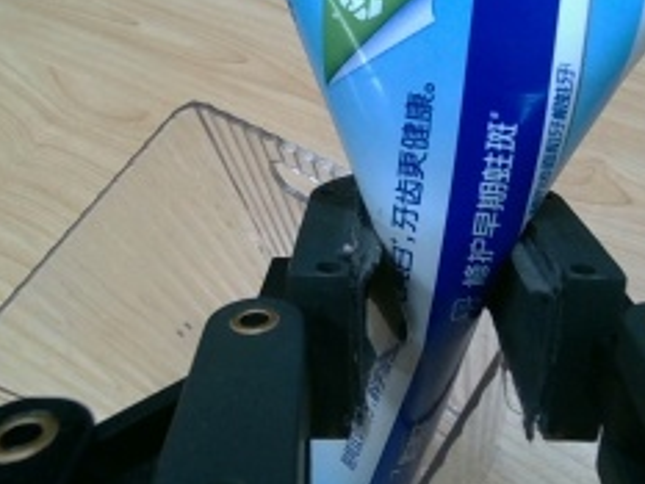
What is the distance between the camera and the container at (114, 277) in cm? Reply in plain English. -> That's 17.7 cm.
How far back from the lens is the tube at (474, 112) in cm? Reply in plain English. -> Looks like 7.0 cm.
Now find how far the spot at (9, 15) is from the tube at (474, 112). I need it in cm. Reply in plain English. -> My estimate is 46.6 cm.
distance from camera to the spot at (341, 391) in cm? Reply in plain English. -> Estimated at 8.1 cm.
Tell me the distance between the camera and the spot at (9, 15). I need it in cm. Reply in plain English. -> 44.1 cm or so.
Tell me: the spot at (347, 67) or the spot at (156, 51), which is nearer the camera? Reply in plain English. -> Looks like the spot at (347, 67).
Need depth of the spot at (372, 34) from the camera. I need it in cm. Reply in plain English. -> Its depth is about 6.9 cm.
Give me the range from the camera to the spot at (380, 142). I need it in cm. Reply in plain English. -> It's roughly 7.5 cm from the lens.
